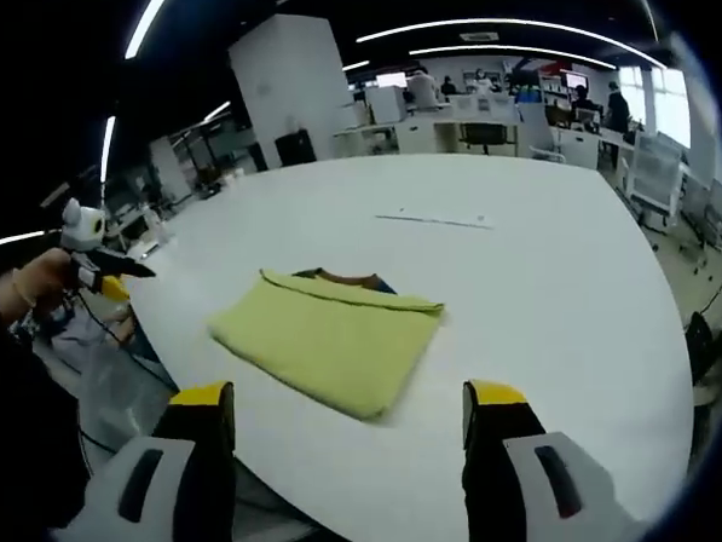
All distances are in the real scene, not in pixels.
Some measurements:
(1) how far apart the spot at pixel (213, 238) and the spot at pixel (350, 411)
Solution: 0.818 m
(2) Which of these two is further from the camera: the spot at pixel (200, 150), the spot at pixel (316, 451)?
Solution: the spot at pixel (200, 150)
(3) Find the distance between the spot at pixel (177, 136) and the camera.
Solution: 3.960 m
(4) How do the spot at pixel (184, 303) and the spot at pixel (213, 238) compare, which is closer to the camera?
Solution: the spot at pixel (184, 303)
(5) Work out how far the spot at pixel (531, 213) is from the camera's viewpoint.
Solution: 0.502 m
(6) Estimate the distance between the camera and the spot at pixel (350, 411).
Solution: 0.264 m
